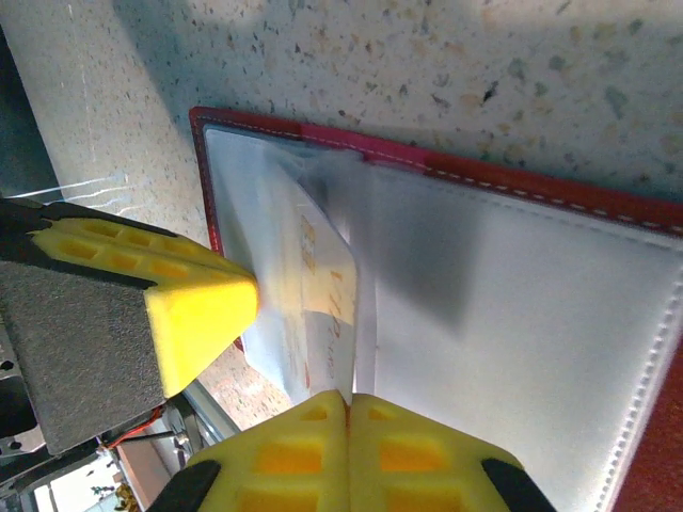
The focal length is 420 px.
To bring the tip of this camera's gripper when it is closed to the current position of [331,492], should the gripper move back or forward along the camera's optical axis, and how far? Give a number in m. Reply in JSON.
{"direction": "back", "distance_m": 0.038}

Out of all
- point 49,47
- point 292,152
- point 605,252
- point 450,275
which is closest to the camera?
point 605,252

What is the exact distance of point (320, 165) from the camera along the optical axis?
98 millimetres

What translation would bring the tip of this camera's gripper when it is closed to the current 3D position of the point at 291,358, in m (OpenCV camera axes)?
(-0.017, -0.004, 0.037)

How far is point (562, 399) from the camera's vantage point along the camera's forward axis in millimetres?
75

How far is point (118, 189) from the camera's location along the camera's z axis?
28.9 centimetres

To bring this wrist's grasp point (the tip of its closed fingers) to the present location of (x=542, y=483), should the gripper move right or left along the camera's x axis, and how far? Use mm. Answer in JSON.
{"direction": "right", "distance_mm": 39}

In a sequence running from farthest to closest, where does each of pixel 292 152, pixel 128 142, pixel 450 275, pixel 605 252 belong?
1. pixel 128 142
2. pixel 292 152
3. pixel 450 275
4. pixel 605 252

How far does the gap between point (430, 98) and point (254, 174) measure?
59mm

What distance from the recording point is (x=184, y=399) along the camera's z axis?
362 mm

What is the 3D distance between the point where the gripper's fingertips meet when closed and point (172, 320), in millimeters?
54

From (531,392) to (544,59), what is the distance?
0.191ft

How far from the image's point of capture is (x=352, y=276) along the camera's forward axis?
83 millimetres

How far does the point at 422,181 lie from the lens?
8.3 centimetres

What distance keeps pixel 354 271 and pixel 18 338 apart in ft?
0.280

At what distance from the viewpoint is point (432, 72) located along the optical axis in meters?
0.076

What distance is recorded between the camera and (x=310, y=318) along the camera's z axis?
108 millimetres

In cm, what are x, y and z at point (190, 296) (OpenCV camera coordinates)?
(-4.2, 1.0, 11.5)

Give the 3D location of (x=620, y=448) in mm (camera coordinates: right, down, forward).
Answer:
(47, 32, 69)

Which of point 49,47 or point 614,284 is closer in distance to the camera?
point 614,284

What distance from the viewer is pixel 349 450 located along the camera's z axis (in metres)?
0.066

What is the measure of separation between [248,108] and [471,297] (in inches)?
3.48

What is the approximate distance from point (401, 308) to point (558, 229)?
0.129ft

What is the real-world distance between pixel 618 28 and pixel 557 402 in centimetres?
6.1

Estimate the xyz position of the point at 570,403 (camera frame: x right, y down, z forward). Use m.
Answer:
(0.041, 0.026, 0.074)

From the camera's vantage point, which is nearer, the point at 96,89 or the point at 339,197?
the point at 339,197

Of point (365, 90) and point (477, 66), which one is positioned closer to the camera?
point (477, 66)
